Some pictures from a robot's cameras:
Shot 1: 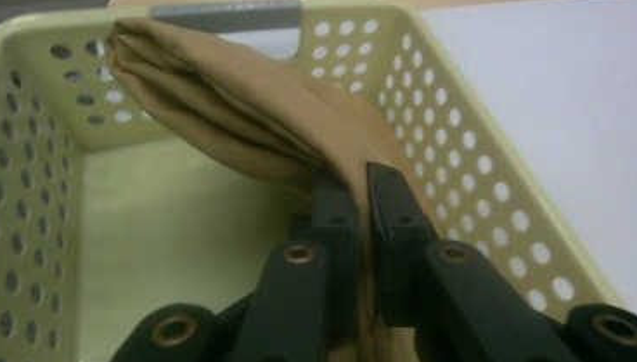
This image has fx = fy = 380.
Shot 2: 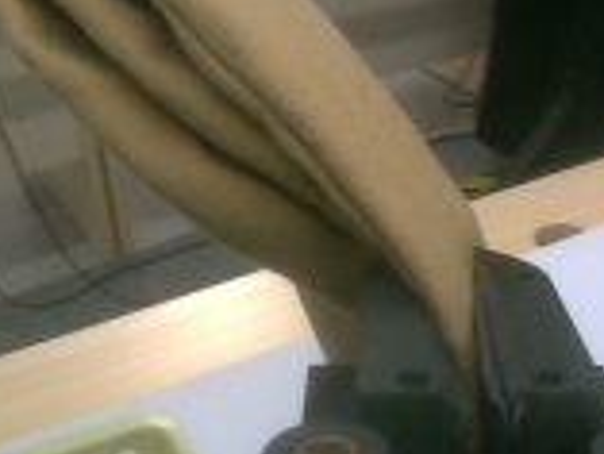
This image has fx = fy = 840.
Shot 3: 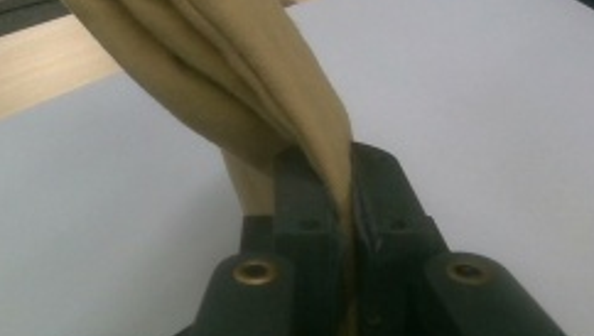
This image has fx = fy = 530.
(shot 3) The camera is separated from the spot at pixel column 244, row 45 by 9.6 centimetres.
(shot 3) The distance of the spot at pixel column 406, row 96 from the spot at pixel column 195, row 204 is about 17.6 centimetres.
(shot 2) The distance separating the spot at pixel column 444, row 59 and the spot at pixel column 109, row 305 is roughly 94.0 centimetres.
